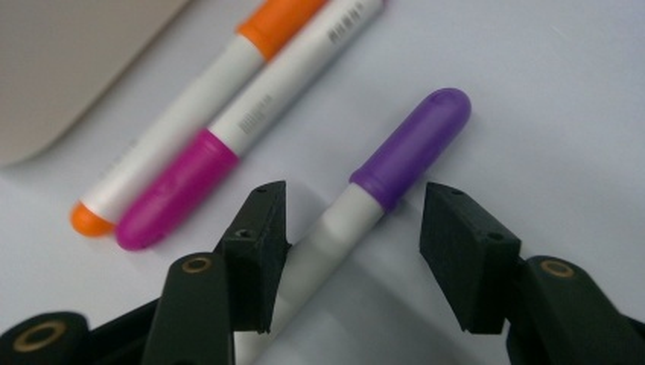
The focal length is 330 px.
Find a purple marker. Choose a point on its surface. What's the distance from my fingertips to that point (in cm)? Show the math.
Where the fingertips would meet: at (348, 202), depth ≈ 11.2 cm
Purple marker: at (426, 133), depth ≈ 11.0 cm
Forward = object depth - fingertip depth = 11.0 - 11.2 = -0.2 cm
Right of the fingertips ≈ 2.6 cm
Down from the fingertips ≈ -2.3 cm
Straight-line distance = sqrt(forward^2 + right^2 + down^2) = sqrt((-0.2)^2 + 2.6^2 + (-2.3)^2) = 3.5 cm
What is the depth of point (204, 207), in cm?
12.1
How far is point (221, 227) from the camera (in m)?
0.120
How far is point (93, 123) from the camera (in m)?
0.135
